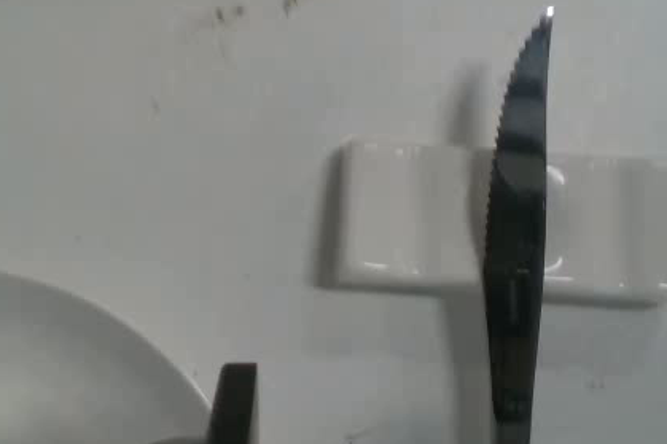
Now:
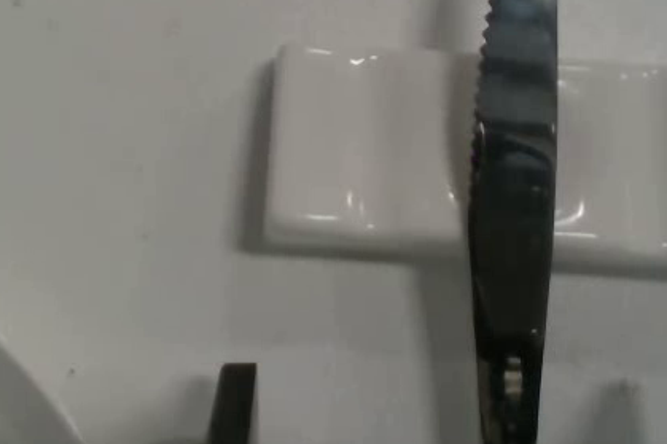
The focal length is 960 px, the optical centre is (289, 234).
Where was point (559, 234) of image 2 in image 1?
[547, 277]
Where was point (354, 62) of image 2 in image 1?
[400, 154]
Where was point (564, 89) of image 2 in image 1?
[551, 174]
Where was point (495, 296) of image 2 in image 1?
[502, 321]
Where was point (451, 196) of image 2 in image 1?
[471, 251]
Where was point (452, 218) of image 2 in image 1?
[472, 267]
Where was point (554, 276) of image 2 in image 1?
[544, 306]
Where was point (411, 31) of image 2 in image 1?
[439, 128]
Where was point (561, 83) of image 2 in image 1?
[549, 169]
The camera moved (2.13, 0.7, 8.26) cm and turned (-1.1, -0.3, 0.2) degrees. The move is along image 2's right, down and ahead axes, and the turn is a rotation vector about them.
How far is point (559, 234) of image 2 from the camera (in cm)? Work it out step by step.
Match in image 1: (547, 277)
Lens distortion: small
Without the rotation = (547, 277) rotated by (1.1, 0.3, -0.2) degrees = (552, 258)
Disparity in y = 258 - 234 = 24 px
Pixels from centre = 258 - 234 = 24 px
Depth = (focal length * move down - pixels from centre * move ahead) / disparity = (960 * 0.7 - 24 * 8.26) / 24 = (672 - 198.24) / 24 = 473.76 / 24 = 19.7 cm
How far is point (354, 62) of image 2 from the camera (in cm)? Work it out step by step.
Match in image 1: (400, 154)
Lens distortion: small
Without the rotation = (400, 154) rotated by (1.1, 0.3, -0.2) degrees = (405, 135)
Disparity in y = 135 - 62 = 73 px
Pixels from centre = 135 - 234 = -99 px
Depth = (focal length * move down - pixels from centre * move ahead) / disparity = (960 * 0.7 - (-99) * 8.26) / 73 = (672 - (-817.74)) / 73 = 1489.74 / 73 = 20.4 cm
